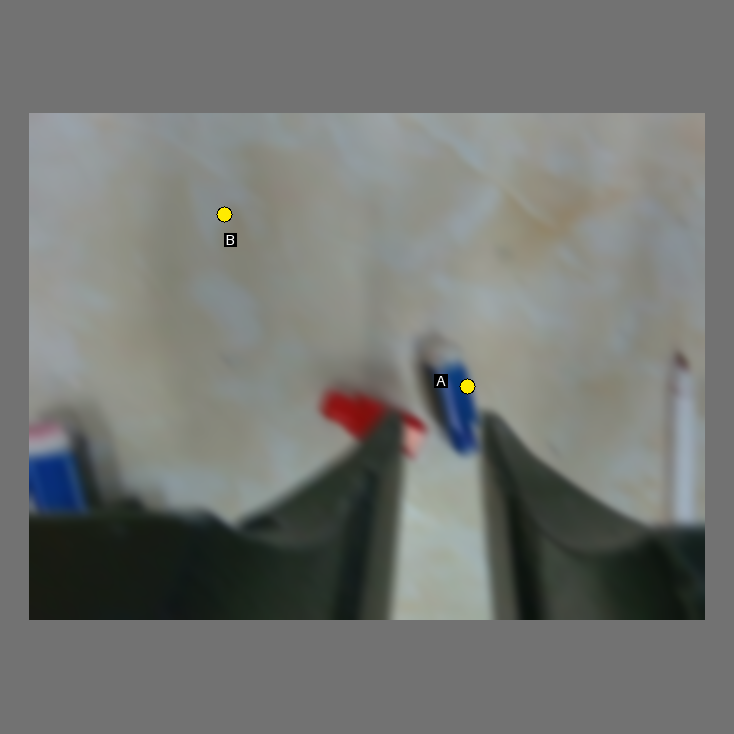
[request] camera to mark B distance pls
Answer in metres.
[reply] about 0.160 meters
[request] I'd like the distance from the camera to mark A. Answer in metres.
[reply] about 0.179 meters
